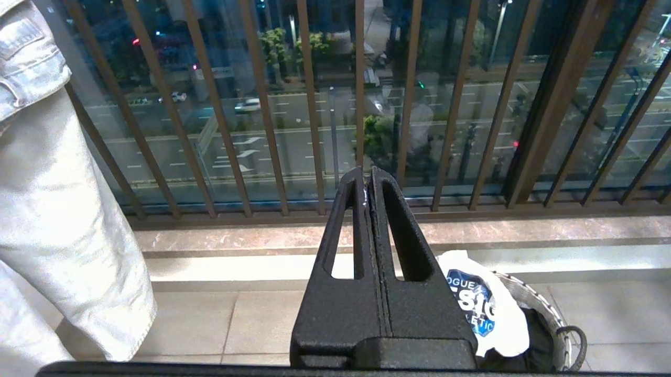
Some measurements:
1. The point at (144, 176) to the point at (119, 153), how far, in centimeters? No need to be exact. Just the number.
10
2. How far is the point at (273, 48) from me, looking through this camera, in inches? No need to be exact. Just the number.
33
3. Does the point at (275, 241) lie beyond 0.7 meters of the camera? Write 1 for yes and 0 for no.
1
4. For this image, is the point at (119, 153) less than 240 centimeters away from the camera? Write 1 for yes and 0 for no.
1
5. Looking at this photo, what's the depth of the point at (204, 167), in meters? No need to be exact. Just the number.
1.08
